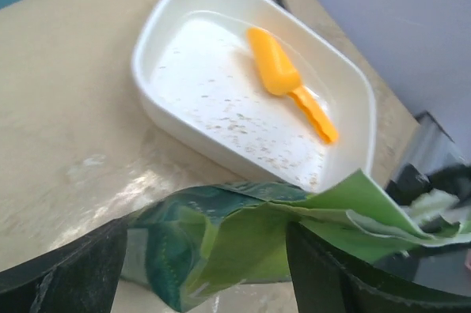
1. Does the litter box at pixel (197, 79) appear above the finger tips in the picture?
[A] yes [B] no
[A]
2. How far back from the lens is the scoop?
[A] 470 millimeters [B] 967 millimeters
[A]
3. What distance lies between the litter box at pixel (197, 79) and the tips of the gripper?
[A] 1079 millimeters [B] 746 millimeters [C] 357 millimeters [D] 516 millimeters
[C]
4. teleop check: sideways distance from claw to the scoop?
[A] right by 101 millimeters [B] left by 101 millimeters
[A]
